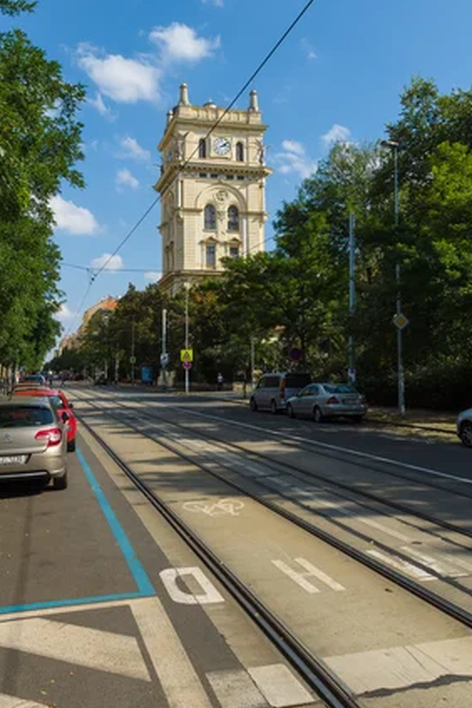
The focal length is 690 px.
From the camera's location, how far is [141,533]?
7922mm

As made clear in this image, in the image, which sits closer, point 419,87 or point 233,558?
point 233,558

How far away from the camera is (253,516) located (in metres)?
8.80

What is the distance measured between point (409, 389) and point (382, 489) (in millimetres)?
19395

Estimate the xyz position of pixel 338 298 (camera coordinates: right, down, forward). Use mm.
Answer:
(5368, -2903, 35892)

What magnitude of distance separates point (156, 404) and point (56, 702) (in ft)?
115

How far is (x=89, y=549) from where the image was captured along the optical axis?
7185 millimetres

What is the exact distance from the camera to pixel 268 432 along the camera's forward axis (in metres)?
20.3

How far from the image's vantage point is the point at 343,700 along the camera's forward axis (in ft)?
13.0

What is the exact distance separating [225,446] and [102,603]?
11038mm

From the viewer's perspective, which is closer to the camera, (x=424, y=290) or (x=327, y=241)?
(x=424, y=290)

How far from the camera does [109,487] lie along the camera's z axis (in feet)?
36.0

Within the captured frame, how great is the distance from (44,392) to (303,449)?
6.31 metres

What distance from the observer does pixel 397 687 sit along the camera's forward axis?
4.13m

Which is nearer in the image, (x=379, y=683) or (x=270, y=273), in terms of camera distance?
(x=379, y=683)

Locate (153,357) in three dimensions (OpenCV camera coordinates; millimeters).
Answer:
(-9525, 338, 79024)

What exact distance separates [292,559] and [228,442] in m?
10.5

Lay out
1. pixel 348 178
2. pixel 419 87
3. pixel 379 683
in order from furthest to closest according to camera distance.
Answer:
pixel 348 178 → pixel 419 87 → pixel 379 683

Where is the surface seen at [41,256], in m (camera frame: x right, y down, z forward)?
(-5.20, -2.59, 18.12)

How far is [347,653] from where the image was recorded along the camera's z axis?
460 cm

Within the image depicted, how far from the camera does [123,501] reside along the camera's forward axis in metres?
9.84

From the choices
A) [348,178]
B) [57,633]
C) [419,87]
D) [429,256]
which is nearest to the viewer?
[57,633]

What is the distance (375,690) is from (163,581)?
251 centimetres
